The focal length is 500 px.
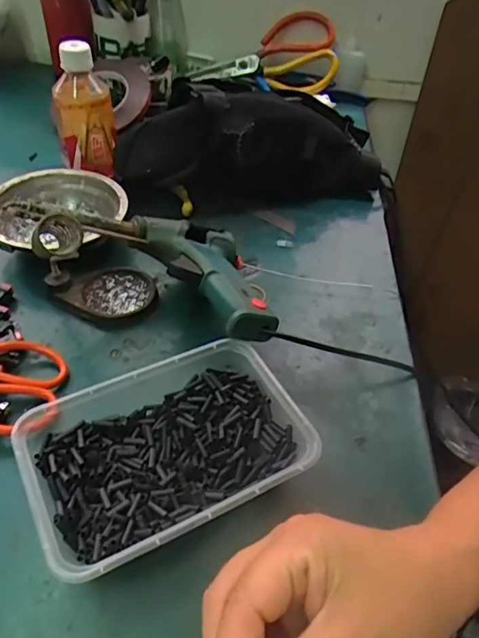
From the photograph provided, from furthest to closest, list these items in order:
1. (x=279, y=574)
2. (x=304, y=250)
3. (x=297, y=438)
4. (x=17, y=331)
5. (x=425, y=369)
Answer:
(x=425, y=369) > (x=304, y=250) > (x=17, y=331) > (x=297, y=438) > (x=279, y=574)

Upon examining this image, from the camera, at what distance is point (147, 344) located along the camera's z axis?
0.407 meters

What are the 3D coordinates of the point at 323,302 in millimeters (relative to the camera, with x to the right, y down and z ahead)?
(76, -15, 457)

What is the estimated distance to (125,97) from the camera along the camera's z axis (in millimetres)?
633

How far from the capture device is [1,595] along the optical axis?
0.277 metres

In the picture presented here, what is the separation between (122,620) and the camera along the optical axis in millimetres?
271

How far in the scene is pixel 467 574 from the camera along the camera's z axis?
21.8cm

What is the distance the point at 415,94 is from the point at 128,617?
689 millimetres

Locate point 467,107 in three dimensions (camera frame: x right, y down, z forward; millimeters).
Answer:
(363, -336, 805)

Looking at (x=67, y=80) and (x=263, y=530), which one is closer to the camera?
(x=263, y=530)

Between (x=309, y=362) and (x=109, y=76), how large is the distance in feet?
1.539

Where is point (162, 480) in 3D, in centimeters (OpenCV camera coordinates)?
(-4.8, 9.9, 31.0)

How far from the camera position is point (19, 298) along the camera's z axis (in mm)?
436

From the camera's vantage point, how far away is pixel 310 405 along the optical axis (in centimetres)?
37.2

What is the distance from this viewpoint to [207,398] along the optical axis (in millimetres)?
351

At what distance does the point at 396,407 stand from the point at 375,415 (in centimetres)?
2.2

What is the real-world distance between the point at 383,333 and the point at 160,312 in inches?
7.55

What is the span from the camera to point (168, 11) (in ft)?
2.312

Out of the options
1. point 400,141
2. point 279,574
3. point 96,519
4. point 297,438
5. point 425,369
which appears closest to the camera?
point 279,574

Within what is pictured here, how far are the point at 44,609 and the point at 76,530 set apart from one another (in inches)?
1.68

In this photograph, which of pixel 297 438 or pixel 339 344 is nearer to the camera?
pixel 297 438

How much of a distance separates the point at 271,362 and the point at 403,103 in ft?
1.628

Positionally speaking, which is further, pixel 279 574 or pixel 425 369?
pixel 425 369
